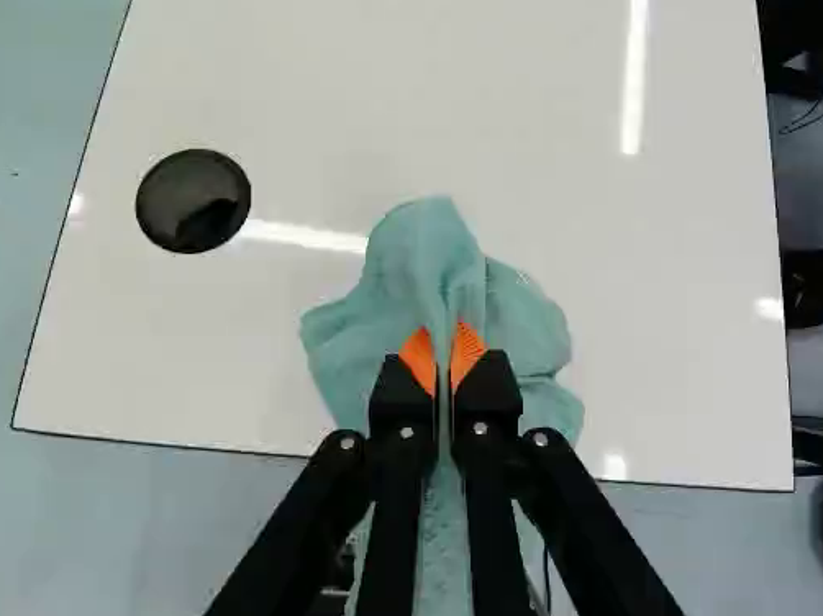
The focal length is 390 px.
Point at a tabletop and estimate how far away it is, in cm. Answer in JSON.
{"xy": [407, 45], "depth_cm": 35.7}
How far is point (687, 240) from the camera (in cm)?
34.3
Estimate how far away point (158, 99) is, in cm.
33.2
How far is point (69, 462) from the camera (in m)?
0.880
